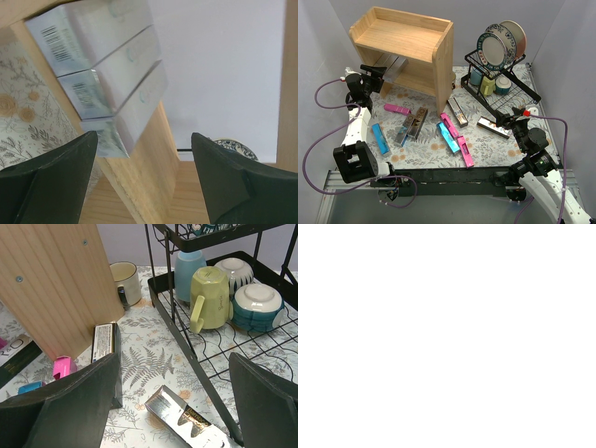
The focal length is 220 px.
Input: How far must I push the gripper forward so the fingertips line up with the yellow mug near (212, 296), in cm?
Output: approximately 23.5 cm
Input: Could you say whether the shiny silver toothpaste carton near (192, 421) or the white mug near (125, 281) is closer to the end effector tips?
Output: the shiny silver toothpaste carton
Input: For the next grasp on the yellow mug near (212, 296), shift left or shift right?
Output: right
